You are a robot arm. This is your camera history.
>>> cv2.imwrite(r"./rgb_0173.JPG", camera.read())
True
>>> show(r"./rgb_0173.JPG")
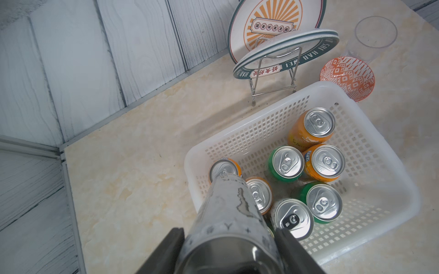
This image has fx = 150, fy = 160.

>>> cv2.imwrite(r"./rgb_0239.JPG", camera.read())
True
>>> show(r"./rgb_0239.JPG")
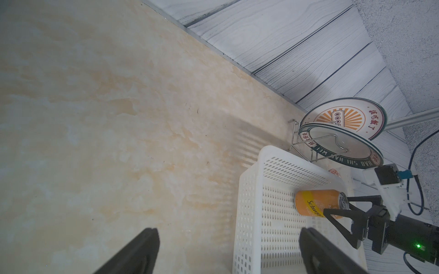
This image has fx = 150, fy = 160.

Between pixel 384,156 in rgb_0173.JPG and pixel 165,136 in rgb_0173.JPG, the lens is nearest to pixel 384,156 in rgb_0173.JPG.
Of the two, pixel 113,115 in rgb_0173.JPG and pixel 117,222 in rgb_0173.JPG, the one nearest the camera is pixel 117,222 in rgb_0173.JPG.
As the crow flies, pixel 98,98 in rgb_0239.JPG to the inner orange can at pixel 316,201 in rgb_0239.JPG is 19.3 in.
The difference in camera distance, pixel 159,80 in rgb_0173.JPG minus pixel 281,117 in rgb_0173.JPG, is 5.3 in.
